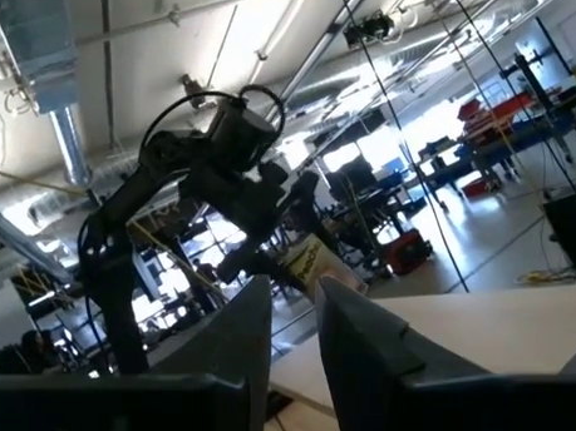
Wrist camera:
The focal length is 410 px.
Which lies at the greater depth: the surface at (480, 276) or the surface at (416, 153)? The surface at (416, 153)
Tell me the distance from the viewpoint to the surface at (207, 352). No need to be exact. 6 cm
From the viewpoint of this shot, is the surface at (308, 401) under 20 cm away? (Y/N) N
Order the surface at (1, 48) and the surface at (429, 176) by distance to the camera: which is closest? The surface at (1, 48)
Estimate how far from the lens the surface at (533, 115) is. No need to be exact. 347 cm
Please give distance of the surface at (308, 401) from the surface at (480, 276). No need to be exact. 335 cm
Compute the norm of the vector from the surface at (533, 115) to the surface at (207, 352). No need to be exact. 405 cm
